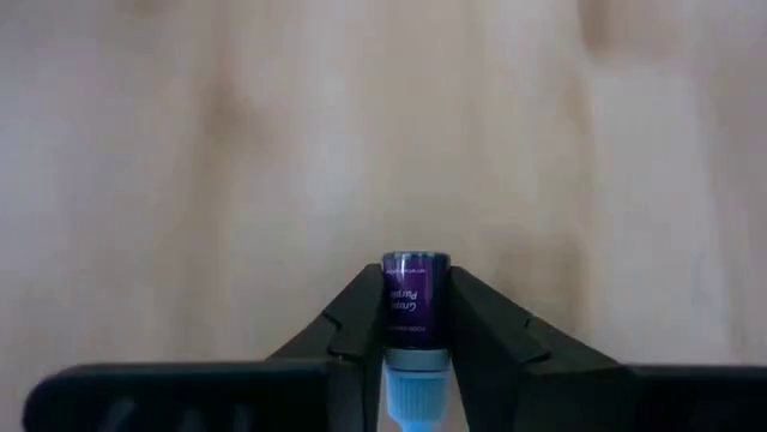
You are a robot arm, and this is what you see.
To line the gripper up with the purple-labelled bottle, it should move 0.1 in left and 0.5 in up.
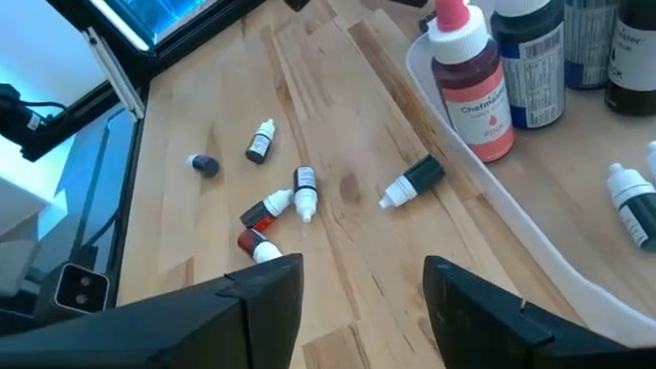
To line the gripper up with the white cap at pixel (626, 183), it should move 5.4 in right and 0.1 in up.
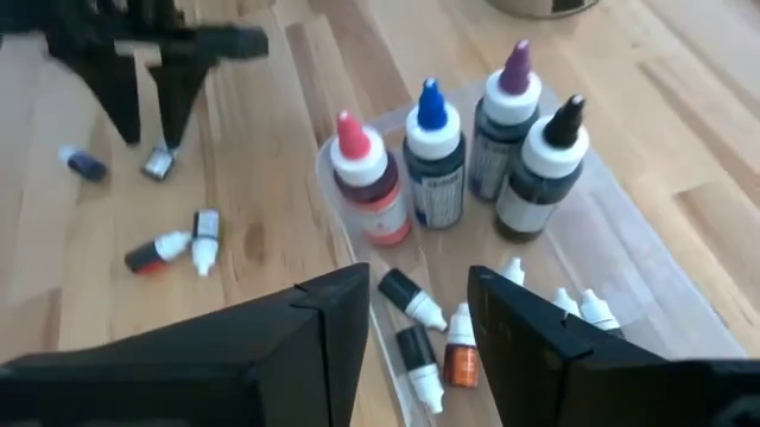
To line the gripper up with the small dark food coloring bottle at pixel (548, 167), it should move 2.6 in right and 0.5 in up.
